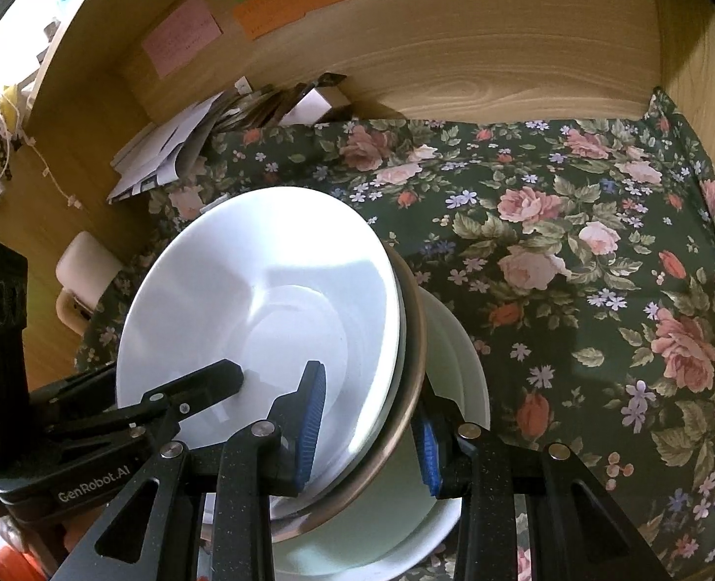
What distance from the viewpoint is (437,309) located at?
153 millimetres

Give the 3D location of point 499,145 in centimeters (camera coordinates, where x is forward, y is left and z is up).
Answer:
(29.2, -16.1, 16.7)

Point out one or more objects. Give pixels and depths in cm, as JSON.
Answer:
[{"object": "pale green plate", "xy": [371, 539], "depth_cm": 9.8}, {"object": "dark green floral cloth", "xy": [592, 268], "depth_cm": 16.4}, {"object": "white plate", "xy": [252, 277], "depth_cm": 16.2}]

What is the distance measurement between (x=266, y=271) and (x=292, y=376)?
0.058 metres

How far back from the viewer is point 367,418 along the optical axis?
7.8cm

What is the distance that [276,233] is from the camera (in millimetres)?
147

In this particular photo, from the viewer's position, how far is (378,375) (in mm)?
83

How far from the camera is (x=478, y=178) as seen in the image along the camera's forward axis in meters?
0.256

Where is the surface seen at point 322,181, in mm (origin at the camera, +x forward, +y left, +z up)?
(342, 41, 128)

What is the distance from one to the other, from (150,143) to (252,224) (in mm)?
373

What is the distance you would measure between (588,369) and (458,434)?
0.107 metres

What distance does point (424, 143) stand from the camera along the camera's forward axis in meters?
0.330

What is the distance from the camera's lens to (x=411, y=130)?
0.316 metres

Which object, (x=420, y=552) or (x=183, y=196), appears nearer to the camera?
(x=420, y=552)

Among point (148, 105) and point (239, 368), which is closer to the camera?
point (239, 368)

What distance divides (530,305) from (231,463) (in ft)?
0.570

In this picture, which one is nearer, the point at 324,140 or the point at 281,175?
the point at 324,140

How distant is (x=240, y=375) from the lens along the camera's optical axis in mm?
143
